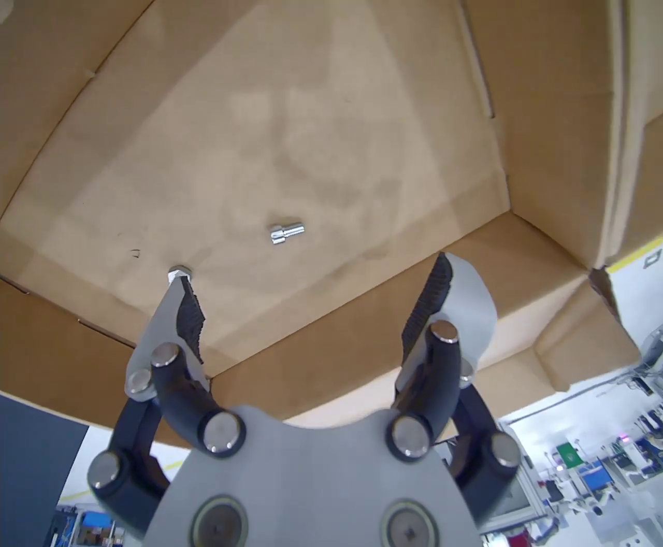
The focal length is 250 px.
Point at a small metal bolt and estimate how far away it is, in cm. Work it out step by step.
Pixel: (287, 232)
Endpoints: (270, 236), (304, 229)
Size in pixels = √((304 − 270)² + (236 − 229)²) = 35 px
True size ≈ 2.2 cm
Distance = focal length × true size ÷ size in pixels = 250 × 2.2 ÷ 35 = 15.7 cm
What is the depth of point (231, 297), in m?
0.192
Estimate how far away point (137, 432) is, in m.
0.070
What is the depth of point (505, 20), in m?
0.085
